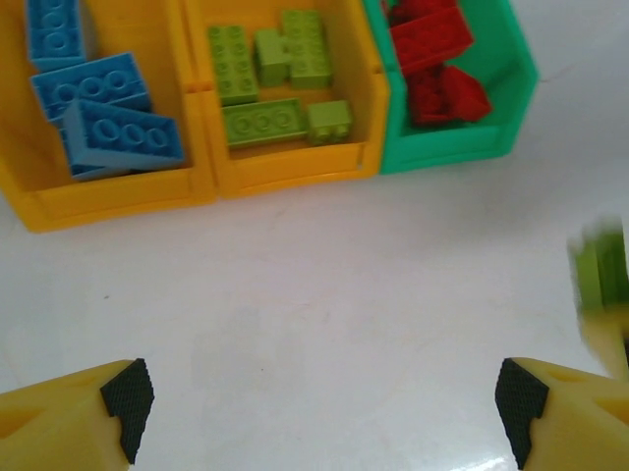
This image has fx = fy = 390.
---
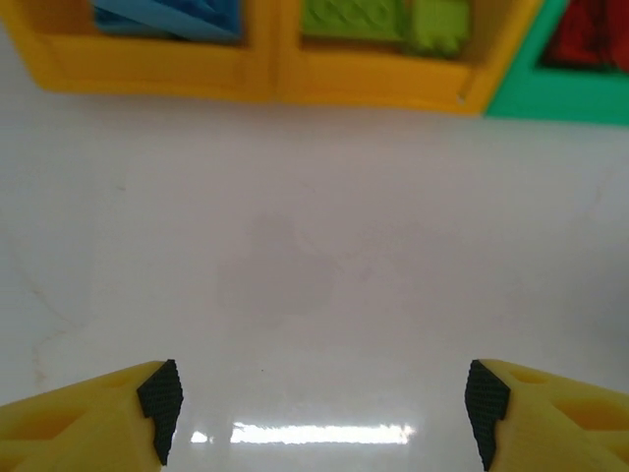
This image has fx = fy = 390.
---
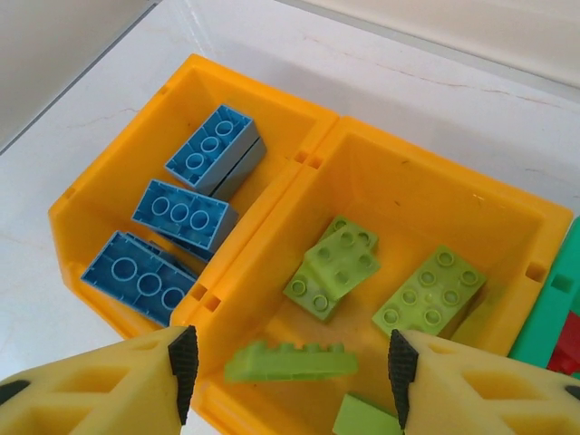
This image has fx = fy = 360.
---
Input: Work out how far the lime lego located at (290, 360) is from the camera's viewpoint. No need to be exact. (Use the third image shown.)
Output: 187mm
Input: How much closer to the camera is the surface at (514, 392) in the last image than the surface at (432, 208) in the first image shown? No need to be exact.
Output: 265mm
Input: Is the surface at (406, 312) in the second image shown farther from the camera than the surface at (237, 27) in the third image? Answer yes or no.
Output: no
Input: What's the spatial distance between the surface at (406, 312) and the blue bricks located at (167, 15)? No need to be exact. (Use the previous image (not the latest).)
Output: 209mm
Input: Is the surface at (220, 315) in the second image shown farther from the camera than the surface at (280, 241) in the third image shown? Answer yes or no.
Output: yes
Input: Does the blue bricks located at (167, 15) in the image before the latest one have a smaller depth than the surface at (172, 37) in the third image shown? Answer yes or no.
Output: yes
